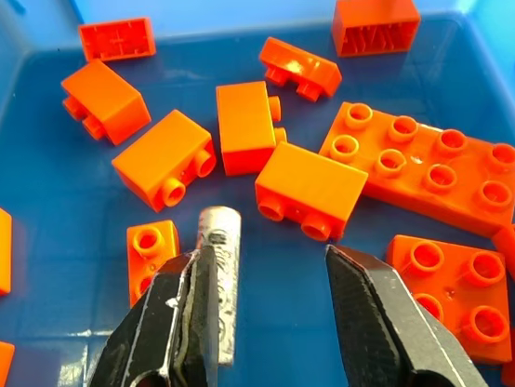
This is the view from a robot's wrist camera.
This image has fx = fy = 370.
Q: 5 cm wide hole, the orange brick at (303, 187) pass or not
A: yes
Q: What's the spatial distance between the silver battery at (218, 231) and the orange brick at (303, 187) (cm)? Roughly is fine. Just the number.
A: 3
